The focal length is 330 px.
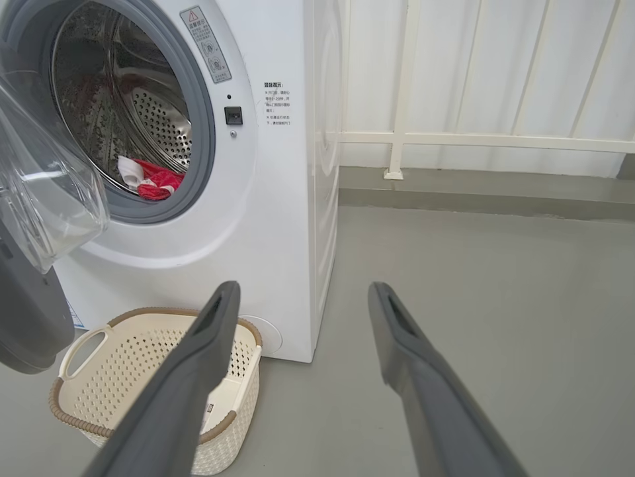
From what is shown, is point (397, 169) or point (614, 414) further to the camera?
point (397, 169)

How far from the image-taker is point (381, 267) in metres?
0.909

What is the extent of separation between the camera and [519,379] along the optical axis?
0.609 m

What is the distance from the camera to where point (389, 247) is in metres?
0.998

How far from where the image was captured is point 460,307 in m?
0.776

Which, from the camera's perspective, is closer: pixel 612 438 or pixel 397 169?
pixel 612 438

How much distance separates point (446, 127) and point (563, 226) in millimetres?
504

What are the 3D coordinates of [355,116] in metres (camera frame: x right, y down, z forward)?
(0.137, -0.450, 1.223)

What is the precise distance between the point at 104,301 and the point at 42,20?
477 mm

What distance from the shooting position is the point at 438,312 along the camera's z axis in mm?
765

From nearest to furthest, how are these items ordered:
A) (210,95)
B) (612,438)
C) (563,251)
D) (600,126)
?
(210,95), (612,438), (563,251), (600,126)

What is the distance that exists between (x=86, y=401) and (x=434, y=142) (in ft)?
3.956

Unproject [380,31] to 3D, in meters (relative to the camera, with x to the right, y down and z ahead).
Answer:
(0.201, -0.674, 1.069)

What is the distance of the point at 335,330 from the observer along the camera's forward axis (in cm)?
70.8

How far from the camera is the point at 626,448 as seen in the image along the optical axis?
49.9cm

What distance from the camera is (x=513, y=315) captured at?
752 mm

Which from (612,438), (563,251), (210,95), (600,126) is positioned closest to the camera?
(210,95)

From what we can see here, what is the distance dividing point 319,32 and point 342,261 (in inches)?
25.06

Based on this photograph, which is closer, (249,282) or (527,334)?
(249,282)

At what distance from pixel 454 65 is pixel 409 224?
548mm

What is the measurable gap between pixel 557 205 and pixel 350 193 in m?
0.691

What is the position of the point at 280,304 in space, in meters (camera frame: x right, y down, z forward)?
(-0.064, 0.110, 0.539)

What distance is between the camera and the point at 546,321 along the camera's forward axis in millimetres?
733
